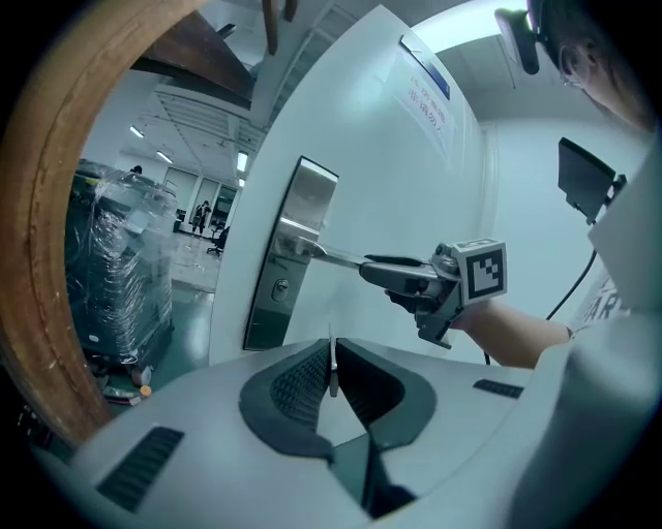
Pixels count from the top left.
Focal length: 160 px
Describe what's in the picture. A fisheye view past dark gripper jaws shows a person using a hand-held tool with a black-and-white marker on a metal lever set in a white door, with a workspace and plastic-wrapped goods beyond it.
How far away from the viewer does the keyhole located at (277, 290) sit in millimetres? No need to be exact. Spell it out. two hundred thirty-nine millimetres
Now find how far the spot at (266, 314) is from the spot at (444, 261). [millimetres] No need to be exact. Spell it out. two hundred seventy-eight millimetres
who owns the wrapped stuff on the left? Can't tell from a photo.
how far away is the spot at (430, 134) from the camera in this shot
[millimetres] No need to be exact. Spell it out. three hundred thirty millimetres
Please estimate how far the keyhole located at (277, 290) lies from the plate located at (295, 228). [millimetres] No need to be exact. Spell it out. one hundred one millimetres
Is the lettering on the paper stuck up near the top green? No, the lettering on that paper is red or pinkish.
